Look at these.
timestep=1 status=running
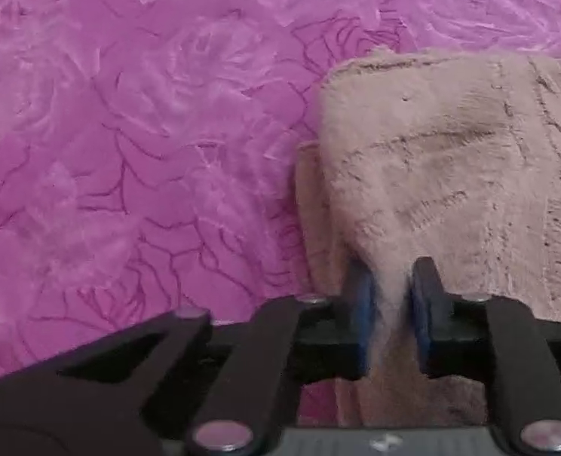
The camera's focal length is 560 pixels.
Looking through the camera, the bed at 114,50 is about 28.9cm away.
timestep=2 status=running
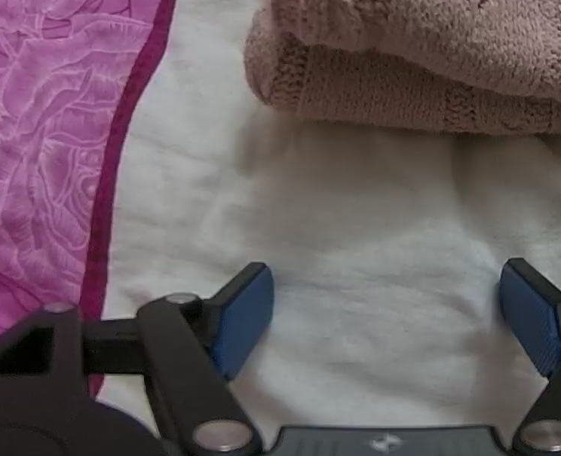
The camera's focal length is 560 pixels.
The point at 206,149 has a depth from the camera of 18.2cm.
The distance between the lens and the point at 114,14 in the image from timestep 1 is 30.9cm.
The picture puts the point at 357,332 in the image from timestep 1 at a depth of 10.6cm.
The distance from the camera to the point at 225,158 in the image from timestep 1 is 23.6cm.
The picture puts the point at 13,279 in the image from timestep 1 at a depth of 21.3cm.
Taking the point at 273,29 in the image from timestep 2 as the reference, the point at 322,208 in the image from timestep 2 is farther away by 2.3cm.
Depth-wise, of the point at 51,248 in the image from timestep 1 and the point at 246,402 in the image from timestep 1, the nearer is the point at 246,402 in the image from timestep 1.
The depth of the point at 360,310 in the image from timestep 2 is 15.6cm.
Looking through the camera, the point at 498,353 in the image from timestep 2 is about 14.4cm away.
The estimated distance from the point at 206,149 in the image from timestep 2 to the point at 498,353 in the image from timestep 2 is 11.0cm.
